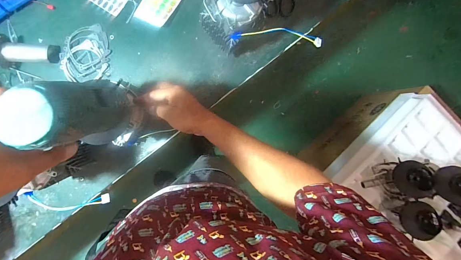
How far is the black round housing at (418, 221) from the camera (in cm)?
71.5
